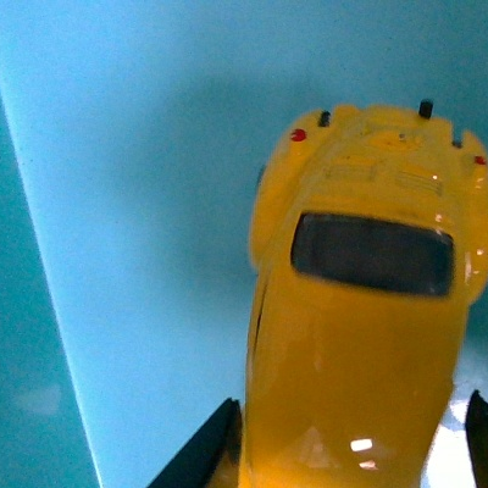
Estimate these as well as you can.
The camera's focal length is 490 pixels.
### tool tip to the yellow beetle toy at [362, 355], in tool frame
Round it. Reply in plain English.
It's 0cm to the right, 2cm up and 1cm back.

